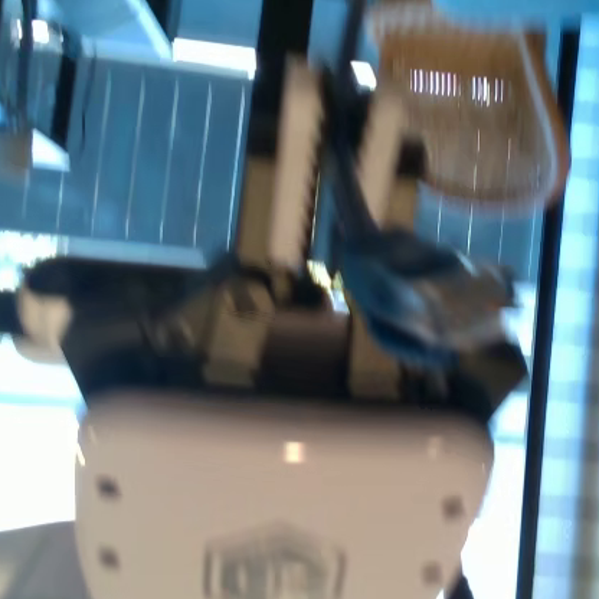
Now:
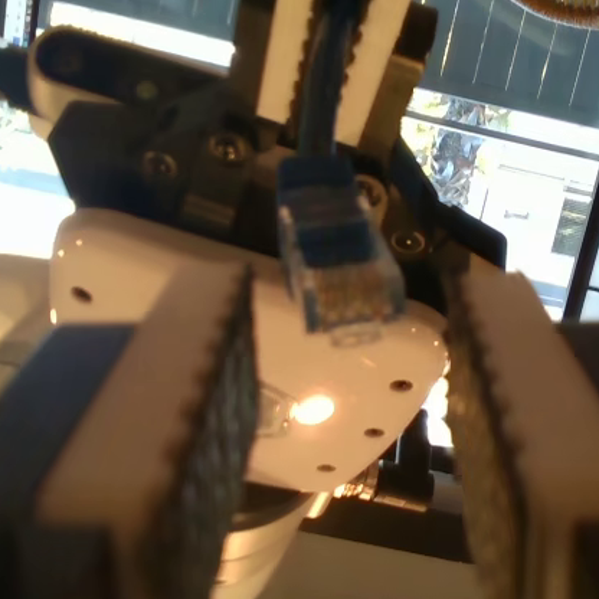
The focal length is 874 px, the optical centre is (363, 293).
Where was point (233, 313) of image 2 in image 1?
moved
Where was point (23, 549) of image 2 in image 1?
on the gripper
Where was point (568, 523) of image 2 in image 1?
on the gripper
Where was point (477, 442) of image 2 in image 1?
on the gripper
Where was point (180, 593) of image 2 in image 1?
on the gripper
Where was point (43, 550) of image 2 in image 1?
on the gripper
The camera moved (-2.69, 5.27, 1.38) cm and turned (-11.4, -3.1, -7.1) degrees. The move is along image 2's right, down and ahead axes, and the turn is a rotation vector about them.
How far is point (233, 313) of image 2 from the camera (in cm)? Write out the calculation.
Same point in image 1: it moved, so can't triangulate
Depth ≈ 11.1 cm
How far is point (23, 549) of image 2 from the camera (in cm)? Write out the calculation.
Same point in image 1: it moves with the camera, so can't triangulate
Depth ≈ 7.2 cm
